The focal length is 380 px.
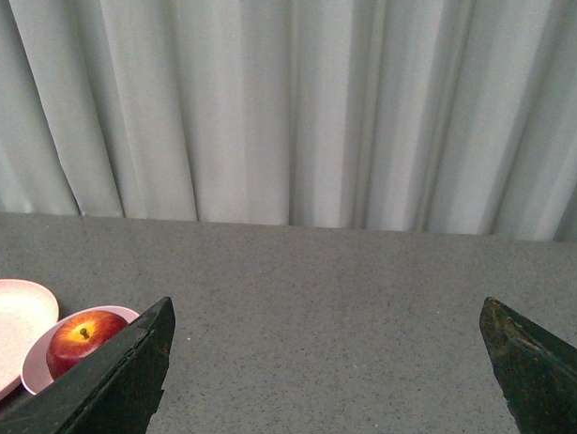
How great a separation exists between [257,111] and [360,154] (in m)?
0.20

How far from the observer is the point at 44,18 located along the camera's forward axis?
52.4 cm

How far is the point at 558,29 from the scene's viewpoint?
1.748 ft

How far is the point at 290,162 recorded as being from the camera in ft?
2.18

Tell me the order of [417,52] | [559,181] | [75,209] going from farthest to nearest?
[75,209] → [559,181] → [417,52]

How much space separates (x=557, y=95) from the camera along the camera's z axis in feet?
1.89

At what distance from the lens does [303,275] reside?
1.845 feet

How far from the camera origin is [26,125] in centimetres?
61.8

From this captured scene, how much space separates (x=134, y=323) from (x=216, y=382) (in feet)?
1.18

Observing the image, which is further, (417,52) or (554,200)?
(554,200)

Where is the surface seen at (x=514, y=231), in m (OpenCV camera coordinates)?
(0.427, 0.028, 0.699)

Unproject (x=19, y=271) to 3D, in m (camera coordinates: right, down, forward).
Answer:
(-0.418, 0.085, 0.575)

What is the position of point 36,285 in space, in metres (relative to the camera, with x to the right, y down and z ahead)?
(-0.340, 0.092, 0.498)

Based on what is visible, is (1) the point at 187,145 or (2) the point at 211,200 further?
(2) the point at 211,200

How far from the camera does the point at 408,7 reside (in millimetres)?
533

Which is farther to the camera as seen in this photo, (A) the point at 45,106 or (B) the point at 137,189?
(B) the point at 137,189

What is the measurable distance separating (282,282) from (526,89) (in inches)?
18.28

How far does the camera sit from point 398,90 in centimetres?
59.6

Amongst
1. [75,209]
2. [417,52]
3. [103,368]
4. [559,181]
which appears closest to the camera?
[103,368]

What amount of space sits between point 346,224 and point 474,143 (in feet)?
0.84

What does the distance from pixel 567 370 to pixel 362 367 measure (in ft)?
1.24

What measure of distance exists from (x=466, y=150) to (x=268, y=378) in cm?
49.0

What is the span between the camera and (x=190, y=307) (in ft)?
1.65
